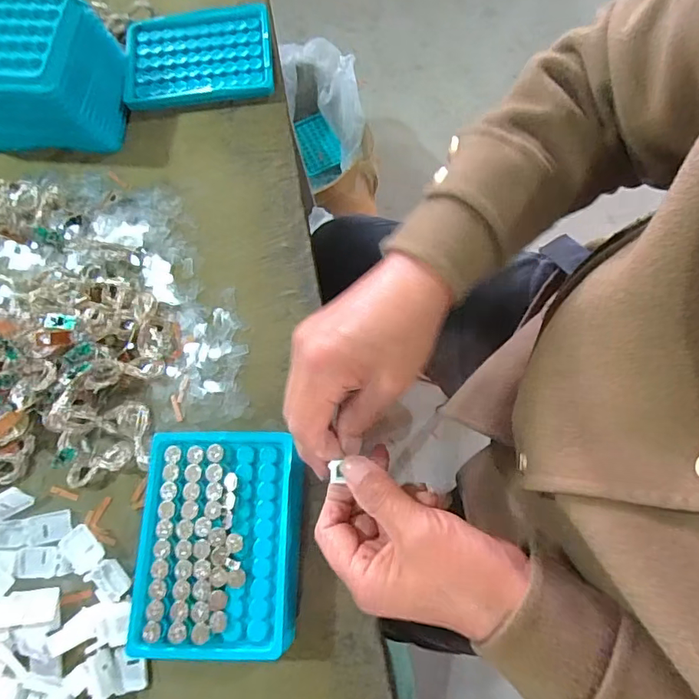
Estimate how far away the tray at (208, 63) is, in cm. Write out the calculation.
Edge pixels: (126, 68), (273, 48)
Real size ≈ 13.9 cm
Size in pixels = √((273 - 126)² + (68 - 48)²) = 148 px
Focal length ≈ 470 px
Distance = focal length × real size / size in pixels = 470 × 13.9 / 148 = 44.1 cm
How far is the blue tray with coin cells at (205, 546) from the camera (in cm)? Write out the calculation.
Edge pixels: (215, 432), (215, 661)
Real size ≈ 15.2 cm
Size in pixels = 661 - 432 = 229 px
Distance = focal length × real size / size in pixels = 470 × 15.2 / 229 = 31.2 cm
